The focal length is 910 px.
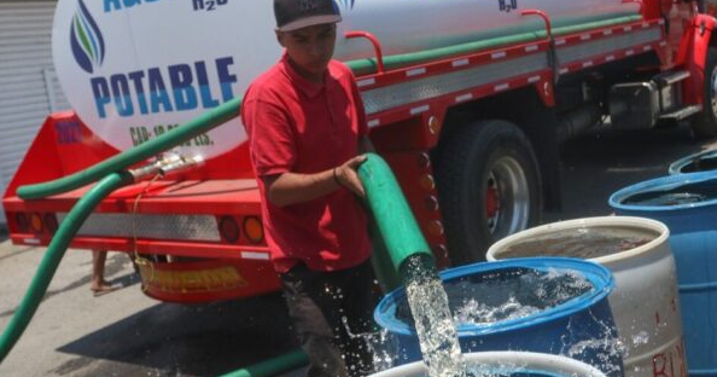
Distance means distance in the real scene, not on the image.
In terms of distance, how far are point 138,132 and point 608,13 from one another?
4.60 metres

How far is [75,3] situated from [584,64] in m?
3.86

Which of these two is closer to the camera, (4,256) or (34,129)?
(4,256)

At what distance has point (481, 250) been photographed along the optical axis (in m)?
5.50

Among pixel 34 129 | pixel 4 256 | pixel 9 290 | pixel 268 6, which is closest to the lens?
pixel 268 6

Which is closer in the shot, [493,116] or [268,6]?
[268,6]

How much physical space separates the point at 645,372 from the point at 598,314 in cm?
62

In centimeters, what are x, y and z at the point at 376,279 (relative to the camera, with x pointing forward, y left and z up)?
(368, -7, -37)

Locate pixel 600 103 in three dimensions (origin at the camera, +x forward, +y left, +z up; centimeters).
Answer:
(902, -240, 84)

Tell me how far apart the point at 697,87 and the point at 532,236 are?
7.40 m

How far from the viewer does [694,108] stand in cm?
966

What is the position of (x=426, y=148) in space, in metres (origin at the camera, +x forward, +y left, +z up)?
(5.15, -0.39, 0.23)

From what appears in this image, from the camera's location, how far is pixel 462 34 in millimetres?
5861

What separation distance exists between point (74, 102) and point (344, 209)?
3.00 metres

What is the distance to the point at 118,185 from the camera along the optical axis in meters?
4.52

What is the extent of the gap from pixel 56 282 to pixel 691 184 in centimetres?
600

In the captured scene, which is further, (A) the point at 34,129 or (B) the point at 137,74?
(A) the point at 34,129

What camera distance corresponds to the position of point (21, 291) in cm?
803

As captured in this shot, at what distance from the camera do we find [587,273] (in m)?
2.37

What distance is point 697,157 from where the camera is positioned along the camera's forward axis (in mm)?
4067

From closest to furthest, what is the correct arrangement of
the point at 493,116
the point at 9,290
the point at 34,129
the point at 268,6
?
1. the point at 268,6
2. the point at 493,116
3. the point at 9,290
4. the point at 34,129

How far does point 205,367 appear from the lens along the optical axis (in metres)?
5.24

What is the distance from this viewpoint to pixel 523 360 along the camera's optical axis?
1863 mm
